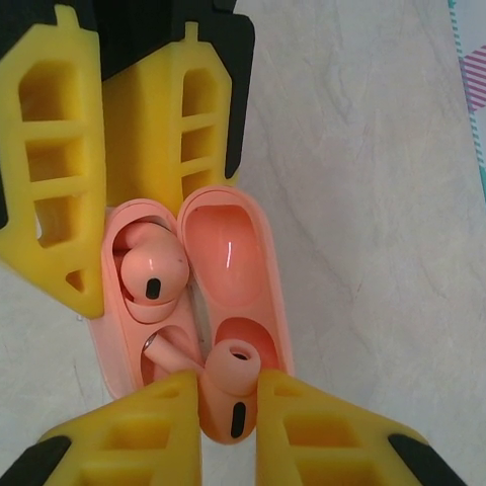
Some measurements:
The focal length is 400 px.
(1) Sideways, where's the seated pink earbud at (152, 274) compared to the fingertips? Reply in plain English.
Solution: 1.6 centimetres to the left.
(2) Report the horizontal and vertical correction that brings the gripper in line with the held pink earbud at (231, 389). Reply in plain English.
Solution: 0.1 centimetres to the right and 0.9 centimetres up should do it.
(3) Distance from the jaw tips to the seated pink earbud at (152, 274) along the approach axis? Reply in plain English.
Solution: About 0.5 centimetres, forward only.
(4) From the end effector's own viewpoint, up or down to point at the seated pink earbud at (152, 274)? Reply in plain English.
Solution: Up, toward the seated pink earbud at (152, 274).
